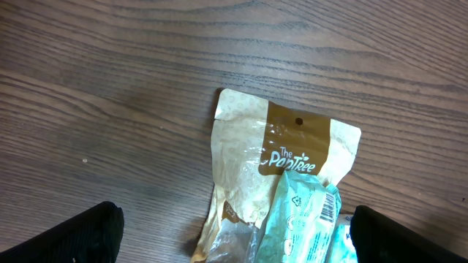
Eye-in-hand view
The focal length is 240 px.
| the teal packet seen at column 306, row 207 left-right relation to gripper | Right |
| gripper advance to level with the tan snack bag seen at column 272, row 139 | 11 cm |
| end effector advance needed to reach the teal packet seen at column 306, row 207 | 8 cm |
| the tan snack bag left or right of hand | Right |
